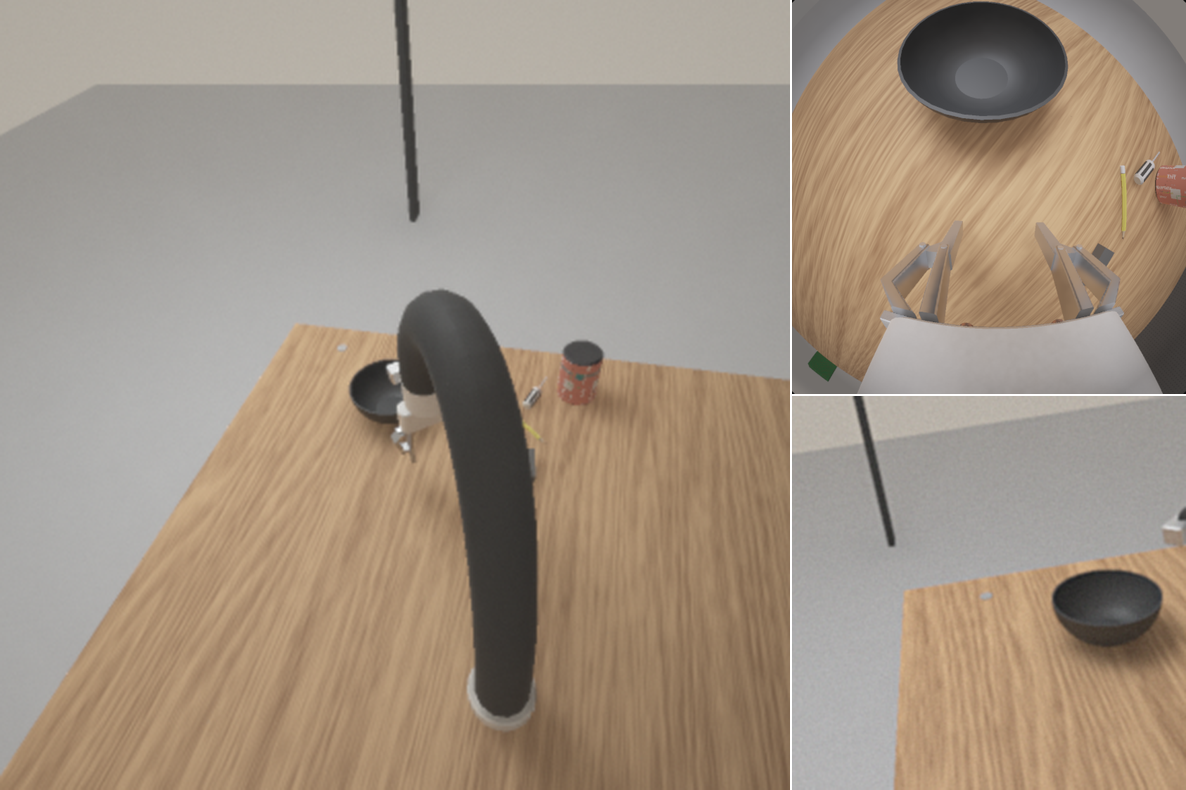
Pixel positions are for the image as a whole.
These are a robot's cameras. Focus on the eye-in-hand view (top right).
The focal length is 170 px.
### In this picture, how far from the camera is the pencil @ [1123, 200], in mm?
Roughly 200mm from the viewpoint.

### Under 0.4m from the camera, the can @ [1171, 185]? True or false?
true

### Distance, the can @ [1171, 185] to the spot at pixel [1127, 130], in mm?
Somewhere around 124mm.

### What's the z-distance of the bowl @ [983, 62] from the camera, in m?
I'd estimate 0.166m.

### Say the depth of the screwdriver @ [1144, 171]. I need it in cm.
About 18.5cm.

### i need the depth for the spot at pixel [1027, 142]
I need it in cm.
I'd say 18.6cm.

